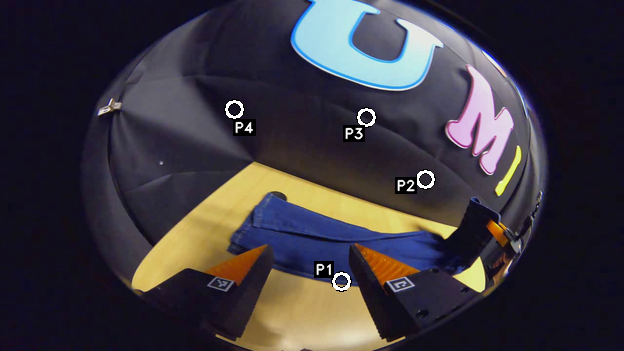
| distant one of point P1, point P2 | point P2 |
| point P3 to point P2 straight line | 0.261 metres |
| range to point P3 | 0.274 metres |
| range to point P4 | 0.309 metres |
